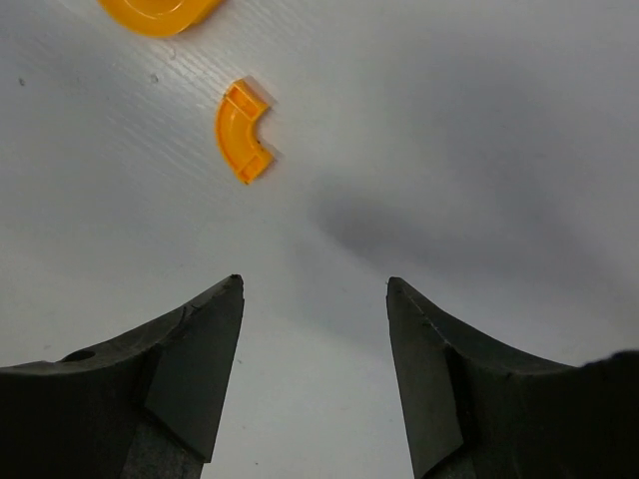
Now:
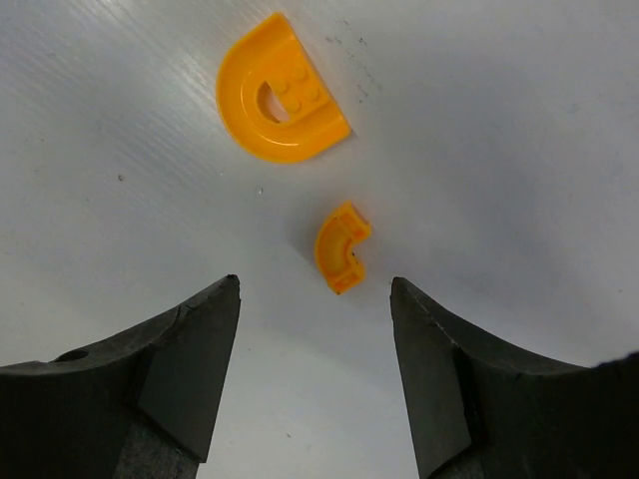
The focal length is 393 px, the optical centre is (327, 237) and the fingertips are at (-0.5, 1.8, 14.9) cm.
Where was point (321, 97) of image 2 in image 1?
out of view
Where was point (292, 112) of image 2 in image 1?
out of view
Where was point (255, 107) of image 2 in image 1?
out of view
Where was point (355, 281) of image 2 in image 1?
[260, 167]
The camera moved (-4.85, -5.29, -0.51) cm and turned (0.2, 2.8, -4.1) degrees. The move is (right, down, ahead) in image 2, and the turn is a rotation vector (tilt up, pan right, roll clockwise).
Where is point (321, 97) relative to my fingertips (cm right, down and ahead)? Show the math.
Same point in image 1: out of view, so can't triangulate
Depth ≈ 14.0 cm
Right of the camera = (x - centre x) · depth / focal length = (321 - 327) · 14.0 / 393 = -0.2 cm
Down from the camera = (y - centre y) · depth / focal length = (97 - 237) · 14.0 / 393 = -5.0 cm
From the fingertips = (right, down, depth) - fingertips = (-0.2, -5.0, 14.0) - (-0.5, 1.8, 14.9) = (0.3, -6.8, -0.9) cm
If I closed now, would that point be between the fingertips? no
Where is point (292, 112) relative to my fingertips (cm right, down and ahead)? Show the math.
Same point in image 1: out of view, so can't triangulate
Depth ≈ 14.2 cm
Right of the camera = (x - centre x) · depth / focal length = (292 - 327) · 14.2 / 393 = -1.3 cm
Down from the camera = (y - centre y) · depth / focal length = (112 - 237) · 14.2 / 393 = -4.5 cm
From the fingertips = (right, down, depth) - fingertips = (-1.3, -4.5, 14.2) - (-0.5, 1.8, 14.9) = (-0.8, -6.3, -0.7) cm
If I closed now, would that point be between the fingertips? no
